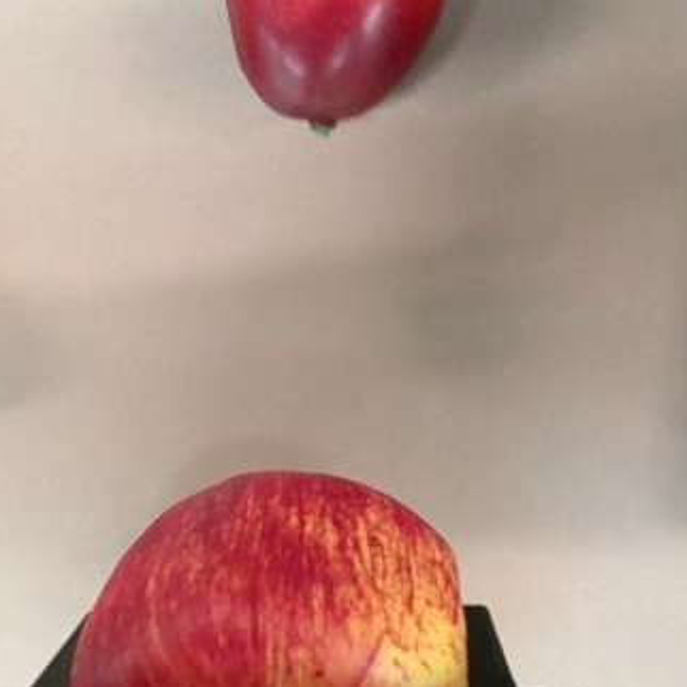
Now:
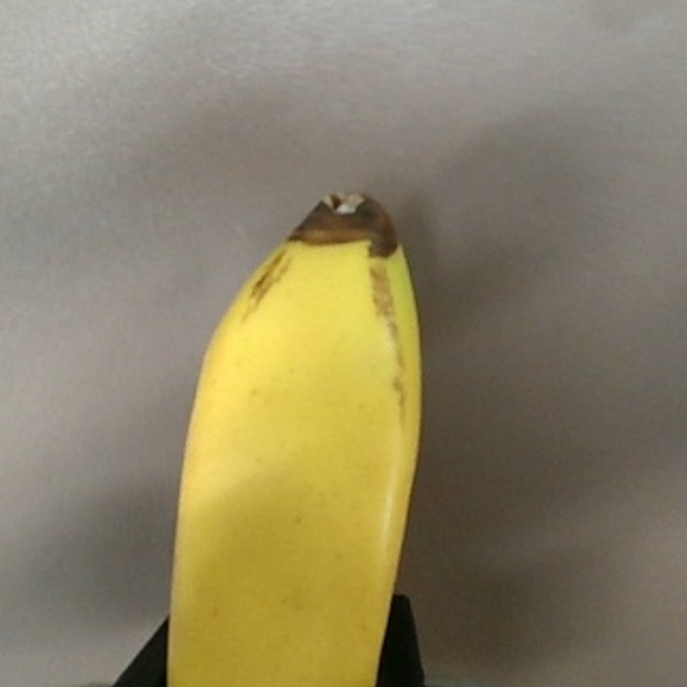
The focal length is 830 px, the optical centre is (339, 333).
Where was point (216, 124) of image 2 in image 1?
out of view
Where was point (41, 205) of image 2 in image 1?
out of view
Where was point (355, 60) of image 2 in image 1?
out of view
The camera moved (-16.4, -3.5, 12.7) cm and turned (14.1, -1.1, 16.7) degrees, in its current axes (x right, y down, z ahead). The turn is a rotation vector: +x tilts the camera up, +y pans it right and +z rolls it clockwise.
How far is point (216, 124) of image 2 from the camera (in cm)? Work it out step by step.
Match in image 1: out of view, so can't triangulate
Depth ~ 14.6 cm
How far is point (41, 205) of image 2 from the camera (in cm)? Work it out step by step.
Match in image 1: out of view, so can't triangulate
Depth ~ 15.0 cm
